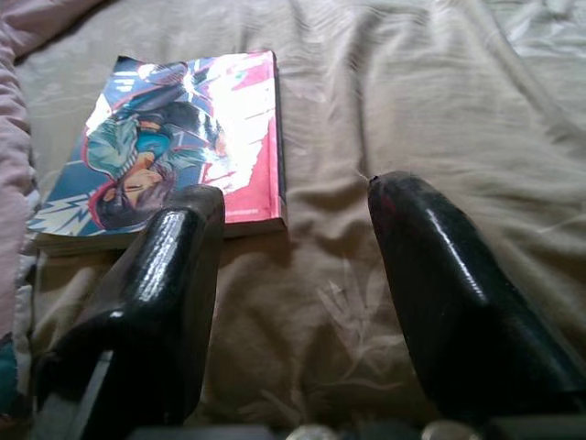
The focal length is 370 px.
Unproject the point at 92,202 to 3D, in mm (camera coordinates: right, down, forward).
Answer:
(-125, -10, 234)

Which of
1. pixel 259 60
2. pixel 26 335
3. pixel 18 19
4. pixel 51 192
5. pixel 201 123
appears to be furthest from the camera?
pixel 18 19

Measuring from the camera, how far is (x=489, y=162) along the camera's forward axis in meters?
0.247

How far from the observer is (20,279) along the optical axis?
0.207m

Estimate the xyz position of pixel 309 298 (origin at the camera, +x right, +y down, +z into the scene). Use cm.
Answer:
(1.0, 4.3, 20.0)

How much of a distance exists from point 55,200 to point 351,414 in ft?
0.739

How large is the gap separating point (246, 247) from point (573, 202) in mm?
197

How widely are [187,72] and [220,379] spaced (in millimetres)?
273

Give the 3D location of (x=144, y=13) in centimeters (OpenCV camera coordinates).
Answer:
(-18.4, -25.8, 46.1)

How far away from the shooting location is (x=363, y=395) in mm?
203

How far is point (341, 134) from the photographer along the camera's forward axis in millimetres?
272

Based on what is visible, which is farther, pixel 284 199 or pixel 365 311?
pixel 284 199

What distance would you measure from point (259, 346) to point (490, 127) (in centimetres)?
22.6

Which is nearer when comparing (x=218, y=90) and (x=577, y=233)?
(x=577, y=233)

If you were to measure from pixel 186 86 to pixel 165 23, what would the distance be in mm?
172

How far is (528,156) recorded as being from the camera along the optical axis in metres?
0.248

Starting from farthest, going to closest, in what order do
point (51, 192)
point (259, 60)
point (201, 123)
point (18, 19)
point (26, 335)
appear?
point (18, 19), point (259, 60), point (201, 123), point (51, 192), point (26, 335)

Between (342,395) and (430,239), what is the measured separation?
6.56 inches

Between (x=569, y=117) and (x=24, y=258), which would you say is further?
(x=569, y=117)

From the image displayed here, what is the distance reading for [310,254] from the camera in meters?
0.211

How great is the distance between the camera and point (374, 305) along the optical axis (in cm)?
19.9

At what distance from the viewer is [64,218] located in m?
0.227

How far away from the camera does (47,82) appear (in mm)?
352
